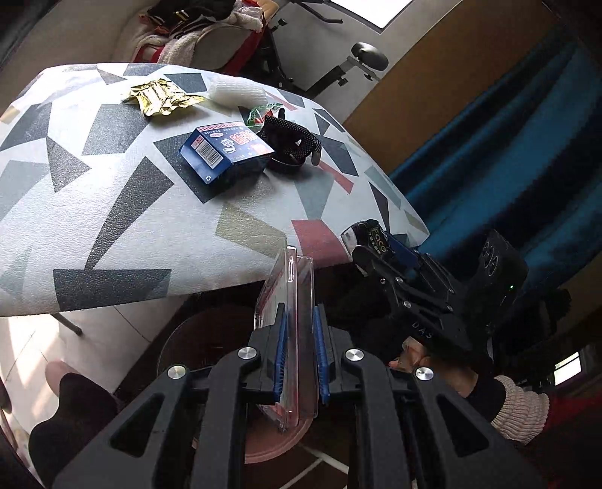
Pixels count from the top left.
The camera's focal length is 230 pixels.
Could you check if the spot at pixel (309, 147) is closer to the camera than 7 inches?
No.
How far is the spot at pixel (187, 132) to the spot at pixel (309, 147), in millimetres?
198 millimetres.
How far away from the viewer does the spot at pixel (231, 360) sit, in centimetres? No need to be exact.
7 centimetres.
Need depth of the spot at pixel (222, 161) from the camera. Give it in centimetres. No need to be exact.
24 centimetres.
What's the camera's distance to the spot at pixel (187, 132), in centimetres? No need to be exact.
28 centimetres.
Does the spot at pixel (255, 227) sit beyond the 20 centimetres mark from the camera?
Yes.
